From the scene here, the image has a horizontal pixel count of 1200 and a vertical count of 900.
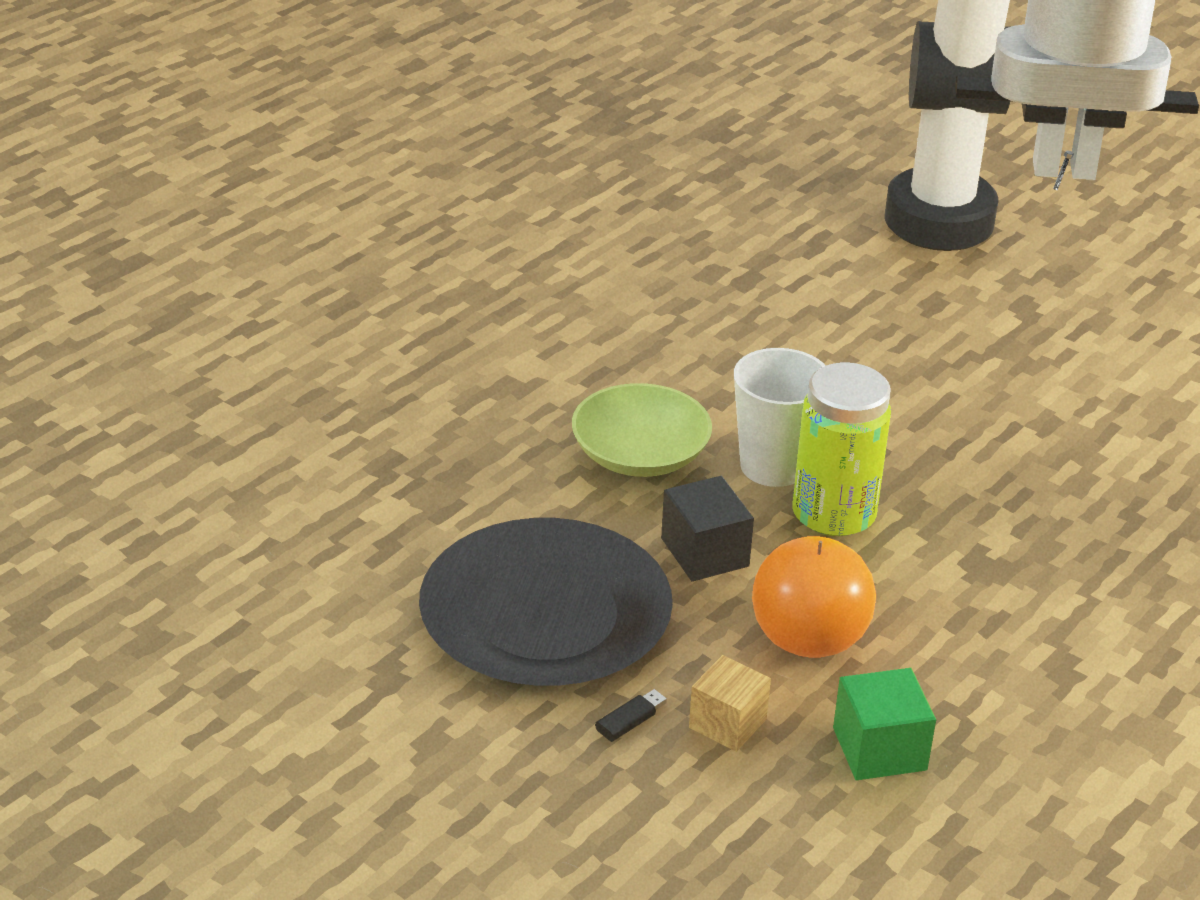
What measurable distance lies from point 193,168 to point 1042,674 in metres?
0.930

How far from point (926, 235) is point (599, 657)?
0.610 m

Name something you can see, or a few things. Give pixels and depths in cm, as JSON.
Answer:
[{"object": "plate", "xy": [545, 601], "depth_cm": 144.6}, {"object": "cup", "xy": [771, 412], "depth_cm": 151.0}]

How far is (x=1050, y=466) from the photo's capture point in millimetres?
1591

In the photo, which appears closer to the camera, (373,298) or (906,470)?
(906,470)

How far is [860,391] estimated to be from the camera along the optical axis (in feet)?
4.787

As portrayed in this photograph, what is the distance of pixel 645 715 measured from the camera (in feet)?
4.449

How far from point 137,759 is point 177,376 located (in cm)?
41.8

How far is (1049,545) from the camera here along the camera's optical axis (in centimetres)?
151.6

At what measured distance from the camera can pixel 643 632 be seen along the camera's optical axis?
141.0cm

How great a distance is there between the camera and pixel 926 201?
1830 mm

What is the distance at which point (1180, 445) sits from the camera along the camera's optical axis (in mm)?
1616

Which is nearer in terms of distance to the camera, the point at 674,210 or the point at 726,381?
the point at 726,381

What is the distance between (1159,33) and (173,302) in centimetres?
108.8

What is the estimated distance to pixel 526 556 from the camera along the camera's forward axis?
147.8 centimetres

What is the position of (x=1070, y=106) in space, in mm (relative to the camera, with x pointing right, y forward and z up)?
(262, 1167, 191)

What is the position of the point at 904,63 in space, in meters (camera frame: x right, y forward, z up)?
(0.308, 2.118, 0.391)

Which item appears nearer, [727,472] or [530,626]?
[530,626]
